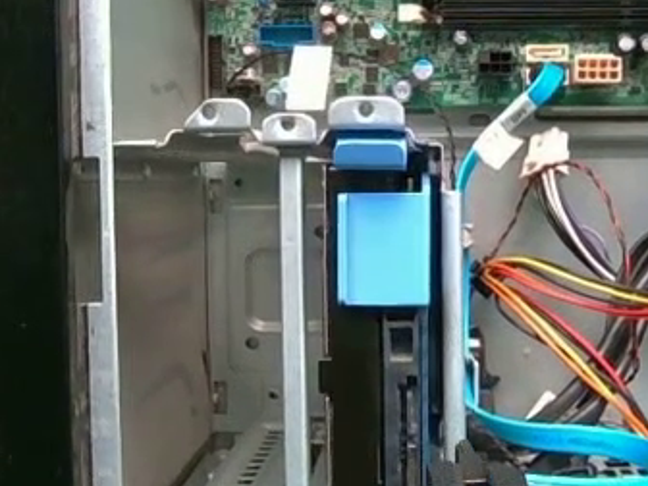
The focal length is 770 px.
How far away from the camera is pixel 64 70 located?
0.168 m

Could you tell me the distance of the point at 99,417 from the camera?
17.8 cm

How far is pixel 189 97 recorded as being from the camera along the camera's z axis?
30.8cm

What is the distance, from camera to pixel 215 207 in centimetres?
33.9

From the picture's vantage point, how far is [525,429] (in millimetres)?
221

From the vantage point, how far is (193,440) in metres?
0.297

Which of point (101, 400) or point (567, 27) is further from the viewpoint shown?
point (567, 27)

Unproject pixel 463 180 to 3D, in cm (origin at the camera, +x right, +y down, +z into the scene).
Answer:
(4.9, -2.2, 26.1)

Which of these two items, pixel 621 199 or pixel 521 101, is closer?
pixel 521 101

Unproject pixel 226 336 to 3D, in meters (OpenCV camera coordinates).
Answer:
(-0.041, 0.040, 0.343)

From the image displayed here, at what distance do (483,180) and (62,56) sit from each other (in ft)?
0.644

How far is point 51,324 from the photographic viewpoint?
0.171 meters

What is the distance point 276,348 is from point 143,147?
17.4 centimetres

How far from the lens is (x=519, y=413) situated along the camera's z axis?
32.9cm

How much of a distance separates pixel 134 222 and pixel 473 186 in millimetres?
142

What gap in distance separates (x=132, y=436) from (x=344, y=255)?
0.104 meters

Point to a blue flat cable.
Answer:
(589, 438)

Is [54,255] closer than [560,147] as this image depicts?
Yes
